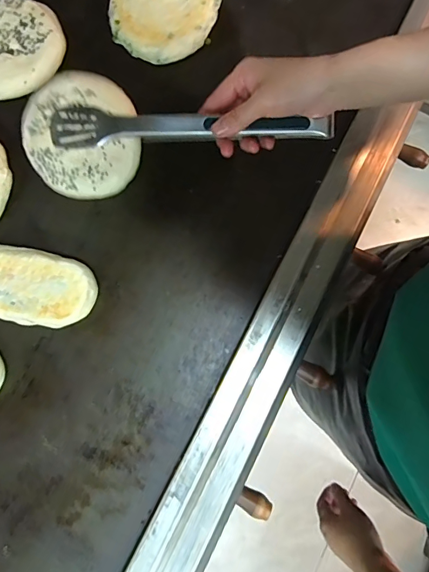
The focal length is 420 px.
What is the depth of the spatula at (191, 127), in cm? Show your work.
Endpoints: (50, 127), (333, 127)
Real size ≈ 27.8 cm
Size in the image = 333 - 50 = 283 px
Depth = focal length * real size / size in the image = 420 * 27.8 / 283 = 41.3 cm
